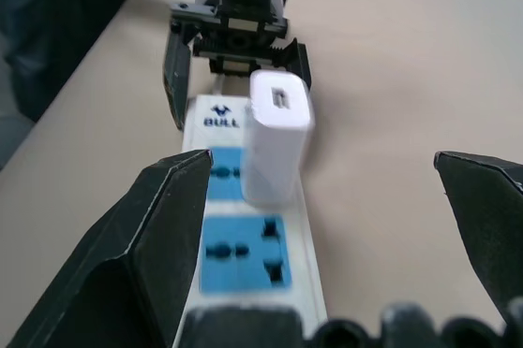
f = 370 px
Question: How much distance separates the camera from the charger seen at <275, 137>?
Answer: Close to 145 mm.

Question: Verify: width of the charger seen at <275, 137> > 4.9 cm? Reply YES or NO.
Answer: NO.

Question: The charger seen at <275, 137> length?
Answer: Roughly 60 mm at its longest.

